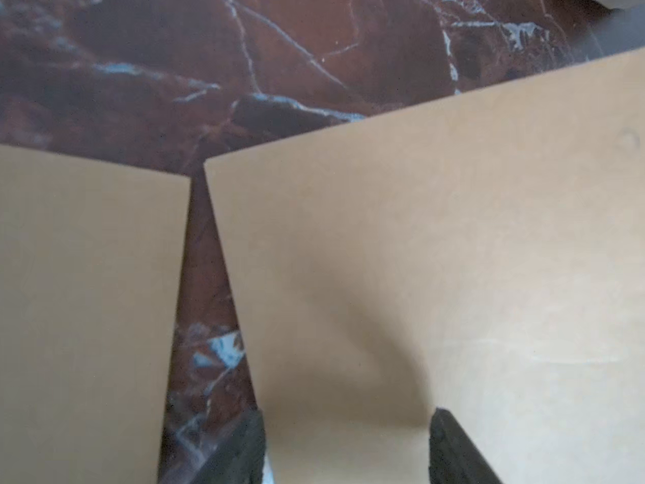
> How far is it, along the gripper's heading, from the fingertips to the paper at [548, 254]? Tell me briefly.
1.6 centimetres more.
> How far should you strafe to line up with the paper at [548, 254]? Tell me briefly.
From here, 5.3 centimetres to the right.
> Vertically, in the tool's frame, how far is it from the tool tip's line to the paper at [548, 254]? Answer in a sentence.
That's 4.3 centimetres up, gripper frame.
